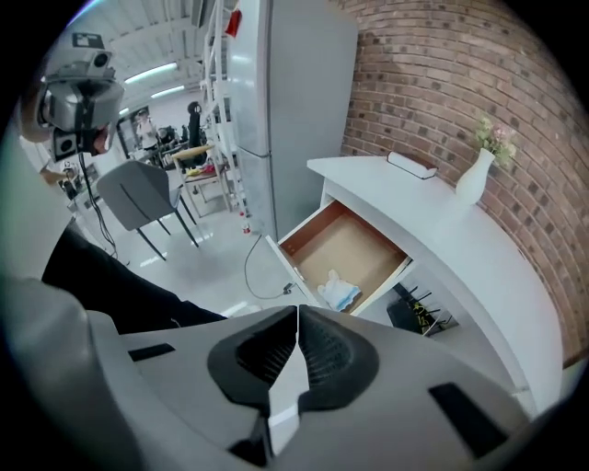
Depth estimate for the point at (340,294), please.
39.3cm
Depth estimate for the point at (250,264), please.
100.9cm
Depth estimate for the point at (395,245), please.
40.2cm
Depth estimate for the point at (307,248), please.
51.7cm
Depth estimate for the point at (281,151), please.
62.8cm
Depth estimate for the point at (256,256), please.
106.1cm
